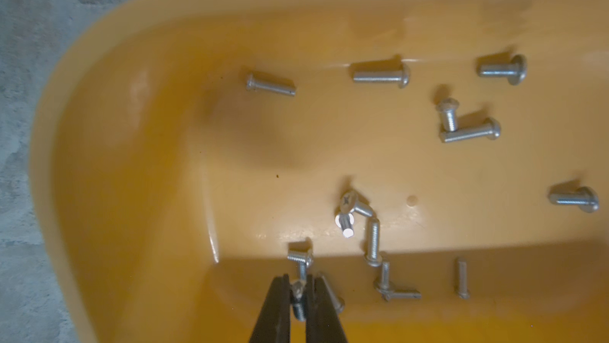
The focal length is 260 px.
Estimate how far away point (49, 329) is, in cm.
15.9
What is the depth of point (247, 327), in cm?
14.5
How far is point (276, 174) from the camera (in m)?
0.124
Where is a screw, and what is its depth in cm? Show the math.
Location: (256, 83)
Edges: (246, 80), (294, 87)
Apparent size = √((294 − 246)² + (87 − 80)²) = 49 px
Physical size ≈ 2.0 cm
Distance = focal length × physical size / apparent size = 260 × 2.0 / 49 = 10.6 cm
